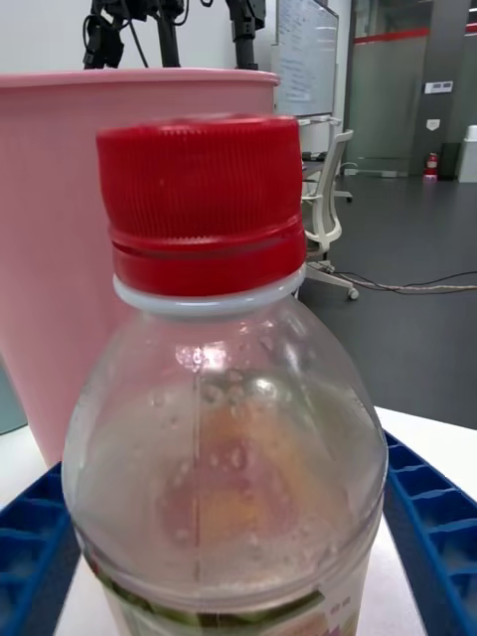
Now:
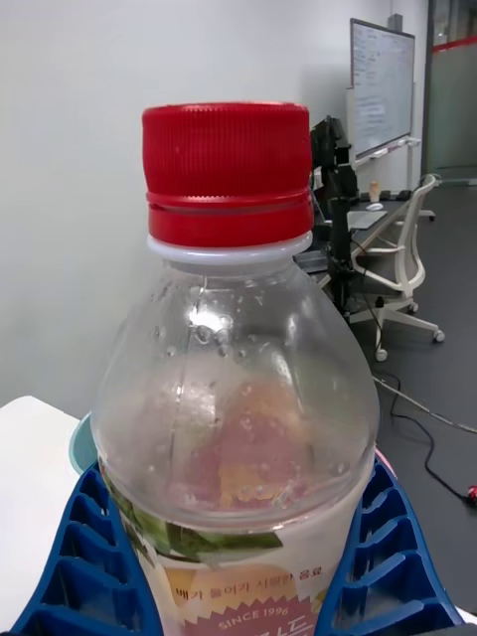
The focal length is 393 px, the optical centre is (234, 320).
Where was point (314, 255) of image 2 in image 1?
hidden
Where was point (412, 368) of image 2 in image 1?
[328, 321]
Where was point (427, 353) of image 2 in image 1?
[342, 308]
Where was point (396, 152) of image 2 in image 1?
[318, 126]
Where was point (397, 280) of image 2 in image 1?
[315, 232]
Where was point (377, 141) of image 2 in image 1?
[300, 110]
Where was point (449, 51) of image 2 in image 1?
[370, 44]
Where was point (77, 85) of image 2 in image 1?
out of view
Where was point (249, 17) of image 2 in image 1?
out of view
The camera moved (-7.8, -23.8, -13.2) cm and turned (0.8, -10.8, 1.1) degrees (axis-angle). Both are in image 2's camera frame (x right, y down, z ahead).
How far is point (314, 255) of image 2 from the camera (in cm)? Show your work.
In image 1: hidden, so can't triangulate
Estimated depth ≈ 181.8 cm
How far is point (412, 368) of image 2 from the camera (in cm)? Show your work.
In image 1: (328, 321)
Lens distortion: small
Without the rotation = (328, 321) rotated by (-0.8, 10.8, -1.1) degrees = (411, 324)
Parallax in y = 324 − 368 = -44 px
Pixels from centre = 324 − 320 = 4 px
Depth = (focal length × move down − pixels from centre × move ahead) / parallax = (393 × (-23.8) − 4 × (-13.2)) / (-44) = (-9353.4 − (-52.8)) / (-44) = -9300.6 / (-44) = 211.4 cm
